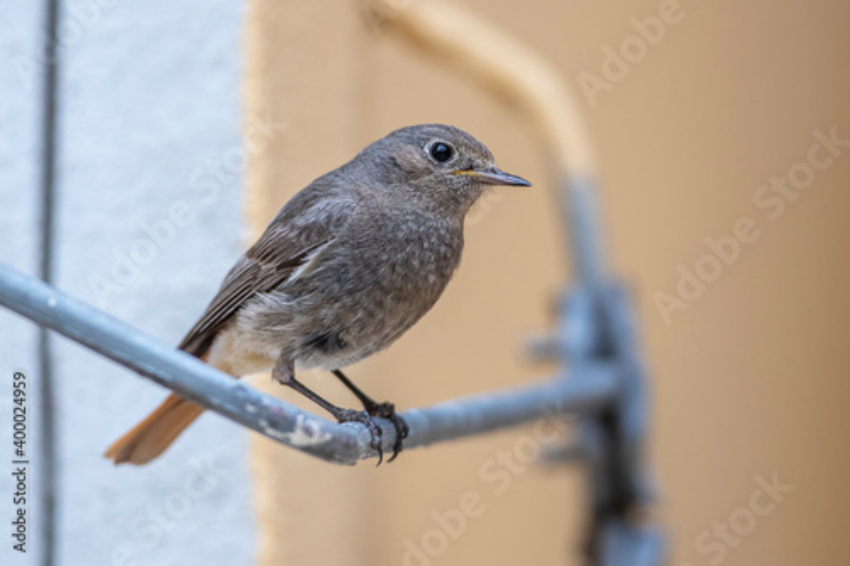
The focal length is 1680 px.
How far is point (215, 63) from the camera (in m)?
0.346
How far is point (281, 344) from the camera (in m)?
0.450
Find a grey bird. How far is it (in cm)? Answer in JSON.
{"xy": [337, 274], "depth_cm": 43.7}
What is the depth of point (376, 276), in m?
0.431
